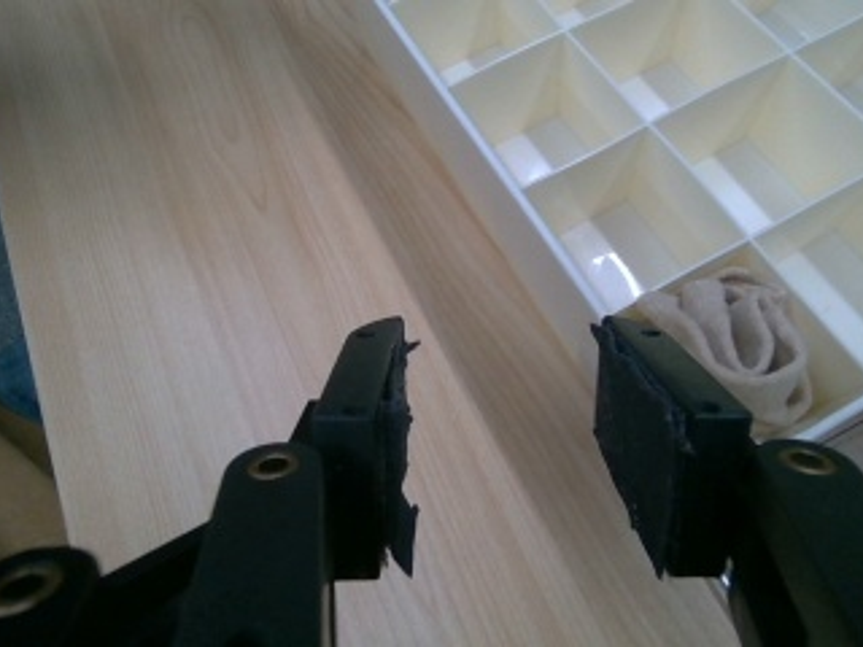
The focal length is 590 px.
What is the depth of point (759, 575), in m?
0.066
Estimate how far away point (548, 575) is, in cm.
20.9
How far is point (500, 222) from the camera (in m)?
0.225
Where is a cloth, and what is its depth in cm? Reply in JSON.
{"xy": [724, 316], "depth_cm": 18.4}
